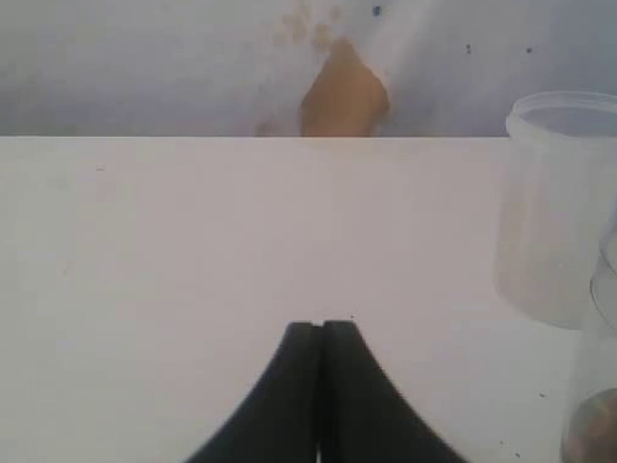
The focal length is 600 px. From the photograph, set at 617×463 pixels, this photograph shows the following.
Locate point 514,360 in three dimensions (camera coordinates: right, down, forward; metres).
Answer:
(0.132, 0.082, 0.396)

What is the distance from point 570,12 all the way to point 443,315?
0.449 meters

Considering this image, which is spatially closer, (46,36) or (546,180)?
(546,180)

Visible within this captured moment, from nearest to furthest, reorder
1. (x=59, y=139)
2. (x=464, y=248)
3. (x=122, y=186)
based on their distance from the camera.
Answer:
(x=464, y=248) < (x=122, y=186) < (x=59, y=139)

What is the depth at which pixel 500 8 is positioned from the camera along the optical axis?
68.0cm

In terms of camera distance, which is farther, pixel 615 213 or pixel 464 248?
pixel 464 248

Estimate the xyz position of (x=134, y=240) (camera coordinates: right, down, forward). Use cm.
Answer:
(-14.6, 0.8, 51.3)

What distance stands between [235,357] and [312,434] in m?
0.321

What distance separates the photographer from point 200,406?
363 millimetres

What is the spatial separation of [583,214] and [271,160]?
356 millimetres

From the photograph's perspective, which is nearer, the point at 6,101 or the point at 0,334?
the point at 0,334

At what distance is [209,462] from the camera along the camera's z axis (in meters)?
0.071

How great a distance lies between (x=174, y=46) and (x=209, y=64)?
4.5cm

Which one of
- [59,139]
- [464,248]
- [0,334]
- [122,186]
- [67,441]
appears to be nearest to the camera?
[67,441]

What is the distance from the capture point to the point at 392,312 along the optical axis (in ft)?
1.428

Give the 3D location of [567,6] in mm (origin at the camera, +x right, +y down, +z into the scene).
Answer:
(294, -256, 681)

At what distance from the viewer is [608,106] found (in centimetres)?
41.2

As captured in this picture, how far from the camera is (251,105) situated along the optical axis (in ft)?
2.416

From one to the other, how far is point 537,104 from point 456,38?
12.57 inches

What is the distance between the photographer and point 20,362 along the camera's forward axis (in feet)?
1.291

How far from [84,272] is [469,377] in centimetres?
29.5

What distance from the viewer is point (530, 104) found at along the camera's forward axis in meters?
0.411

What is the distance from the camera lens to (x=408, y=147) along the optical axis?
68.6cm
